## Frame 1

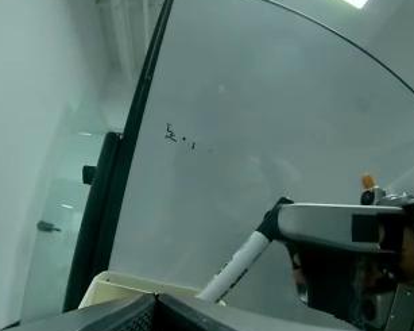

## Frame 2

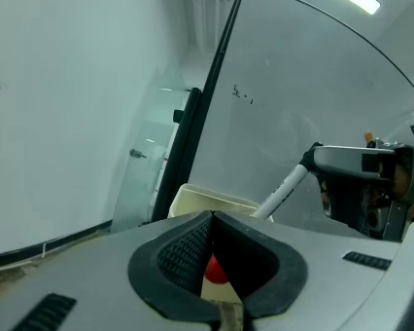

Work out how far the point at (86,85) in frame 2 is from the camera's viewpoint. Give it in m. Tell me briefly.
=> Its depth is about 1.028m.
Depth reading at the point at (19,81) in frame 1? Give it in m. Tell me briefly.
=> 1.183m from the camera.
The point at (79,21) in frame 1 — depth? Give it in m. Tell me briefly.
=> It's 1.935m away.
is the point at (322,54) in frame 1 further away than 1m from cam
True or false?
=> False.
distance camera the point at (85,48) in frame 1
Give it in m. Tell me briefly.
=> I'd say 2.163m.
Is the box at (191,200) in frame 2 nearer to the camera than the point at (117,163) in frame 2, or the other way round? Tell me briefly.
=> The box at (191,200) in frame 2 is the nearer one.
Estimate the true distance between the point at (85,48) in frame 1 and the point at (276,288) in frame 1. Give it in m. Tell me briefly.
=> Around 3.006m, point to point.
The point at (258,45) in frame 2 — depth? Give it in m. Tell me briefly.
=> Somewhere near 0.273m.
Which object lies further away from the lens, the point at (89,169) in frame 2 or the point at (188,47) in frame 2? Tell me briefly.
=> The point at (188,47) in frame 2, it's more distant.
